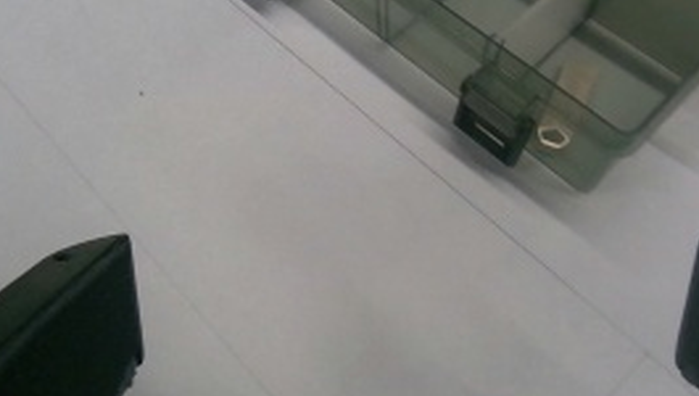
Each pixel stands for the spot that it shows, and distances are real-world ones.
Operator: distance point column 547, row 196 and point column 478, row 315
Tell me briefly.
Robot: Close to 1.9 in.
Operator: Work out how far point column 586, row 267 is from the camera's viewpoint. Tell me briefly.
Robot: About 7.3 in from the camera.
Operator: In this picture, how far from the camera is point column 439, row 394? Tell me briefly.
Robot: About 6.8 in.
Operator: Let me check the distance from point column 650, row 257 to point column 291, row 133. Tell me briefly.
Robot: That's roughly 5.2 in.
